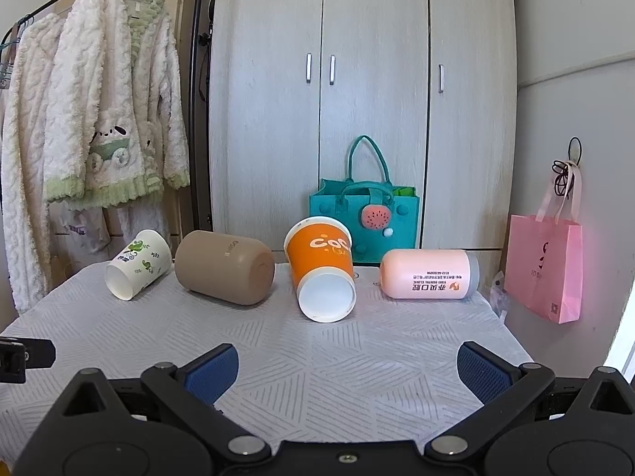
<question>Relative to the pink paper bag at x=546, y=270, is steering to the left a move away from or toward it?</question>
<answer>away from</answer>
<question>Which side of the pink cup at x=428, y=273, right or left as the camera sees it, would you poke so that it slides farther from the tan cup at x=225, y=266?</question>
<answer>left</answer>
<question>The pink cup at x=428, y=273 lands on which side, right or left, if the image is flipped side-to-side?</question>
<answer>left</answer>
